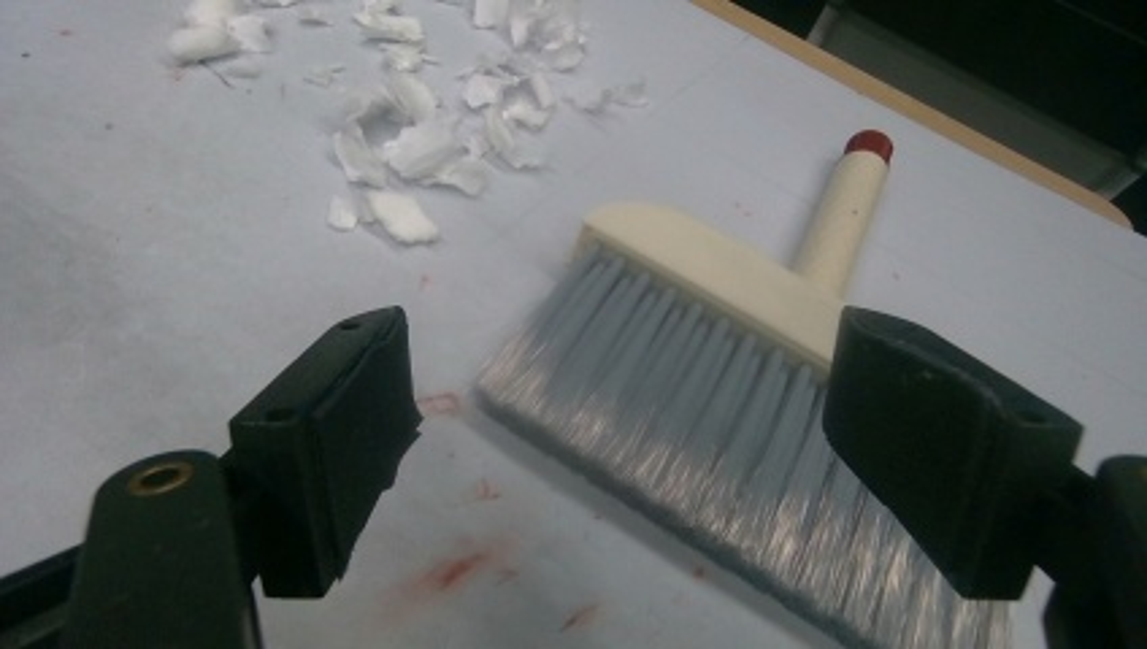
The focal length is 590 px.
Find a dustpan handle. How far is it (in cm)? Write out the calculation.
Location: (842, 220)
Edge pixels: (820, 199), (868, 218)
Size in pixels = sqrt((868 - 820)**2 + (218 - 199)**2) = 52 px
Actual size ~ 2.2 cm
Distance = focal length * actual size / size in pixels = 590 * 2.2 / 52 = 25.0 cm
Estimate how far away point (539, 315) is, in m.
0.185
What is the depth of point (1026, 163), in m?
0.416
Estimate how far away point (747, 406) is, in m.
0.175
